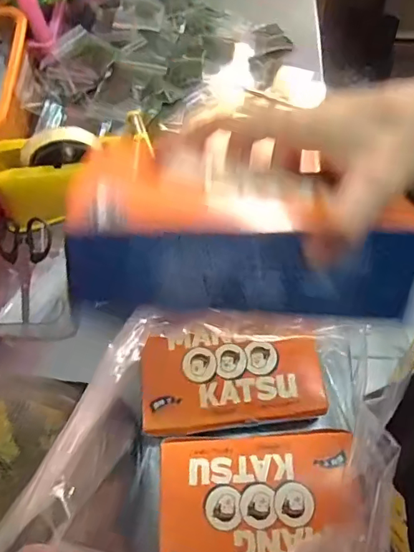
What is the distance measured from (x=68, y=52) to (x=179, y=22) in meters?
0.18

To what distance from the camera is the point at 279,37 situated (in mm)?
720

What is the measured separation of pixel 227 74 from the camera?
0.69 m

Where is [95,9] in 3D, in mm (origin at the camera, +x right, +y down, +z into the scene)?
(-186, -449, 798)

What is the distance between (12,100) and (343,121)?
1.724ft

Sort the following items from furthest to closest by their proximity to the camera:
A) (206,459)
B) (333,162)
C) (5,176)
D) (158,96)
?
(158,96), (5,176), (206,459), (333,162)

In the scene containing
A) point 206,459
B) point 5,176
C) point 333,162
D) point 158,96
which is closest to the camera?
point 333,162

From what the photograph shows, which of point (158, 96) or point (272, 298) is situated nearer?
point (272, 298)

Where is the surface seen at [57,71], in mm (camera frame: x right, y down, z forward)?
(-222, -307, 718)

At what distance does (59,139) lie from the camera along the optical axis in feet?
1.82

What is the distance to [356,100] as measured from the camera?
244mm

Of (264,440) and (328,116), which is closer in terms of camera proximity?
(328,116)

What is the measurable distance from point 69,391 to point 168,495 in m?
0.13

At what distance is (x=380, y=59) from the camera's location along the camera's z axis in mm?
1449

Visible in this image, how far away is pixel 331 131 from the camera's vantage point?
0.788 feet

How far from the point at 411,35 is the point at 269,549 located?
1.51 m

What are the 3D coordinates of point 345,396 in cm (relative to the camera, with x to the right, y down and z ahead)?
(13.1, 11.2, 44.7)

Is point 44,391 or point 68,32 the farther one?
point 68,32

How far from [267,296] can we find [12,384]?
31.0 cm

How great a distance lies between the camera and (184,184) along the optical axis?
25.4cm

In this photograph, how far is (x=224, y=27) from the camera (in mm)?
733

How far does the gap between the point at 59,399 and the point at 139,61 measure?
50.5cm

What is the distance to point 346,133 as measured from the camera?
0.768 feet
